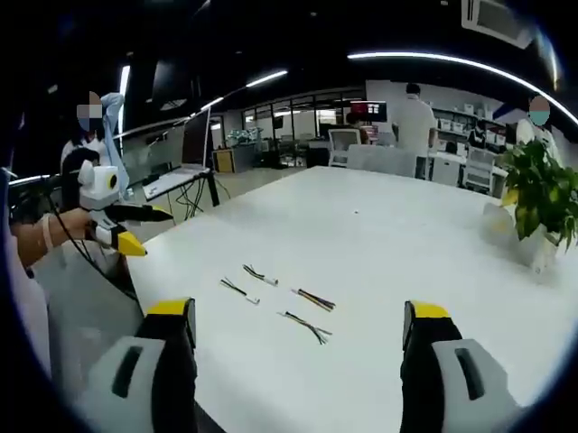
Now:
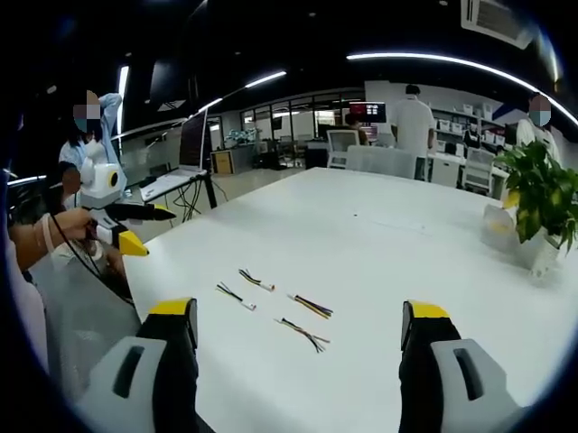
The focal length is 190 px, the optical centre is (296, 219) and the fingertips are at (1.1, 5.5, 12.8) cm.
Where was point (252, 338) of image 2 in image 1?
[256, 331]
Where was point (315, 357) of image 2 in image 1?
[317, 349]
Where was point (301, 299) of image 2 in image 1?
[304, 292]
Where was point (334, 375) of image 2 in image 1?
[336, 367]
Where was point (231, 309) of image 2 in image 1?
[235, 303]
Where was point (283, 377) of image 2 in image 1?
[285, 369]
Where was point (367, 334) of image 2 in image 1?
[368, 326]
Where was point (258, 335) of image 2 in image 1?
[262, 328]
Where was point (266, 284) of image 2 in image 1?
[270, 279]
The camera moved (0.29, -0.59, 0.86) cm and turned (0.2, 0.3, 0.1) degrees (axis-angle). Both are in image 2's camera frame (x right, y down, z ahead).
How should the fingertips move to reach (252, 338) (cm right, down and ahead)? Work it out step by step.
Match in image 1: (256, 331)
Lens distortion: too large to triangulate
Estimated depth ≈ 23.0 cm
Right of the camera ≈ -6.3 cm
Down from the camera ≈ 17.1 cm
From the fingertips = (right, down, depth) - fingertips = (-6.3, 17.1, 23.0) - (1.1, 5.5, 12.8) = (-7.4, 11.6, 10.2) cm
Is that point where the fingertips would close? no
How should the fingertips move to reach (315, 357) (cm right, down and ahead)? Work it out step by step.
Match in image 1: (317, 349)
Lens distortion: too large to triangulate
Estimated depth ≈ 20.0 cm
Right of the camera ≈ 2.5 cm
Down from the camera ≈ 18.0 cm
From the fingertips = (right, down, depth) - fingertips = (2.5, 18.0, 20.0) - (1.1, 5.5, 12.8) = (1.4, 12.5, 7.2) cm
Is that point where the fingertips would close? no
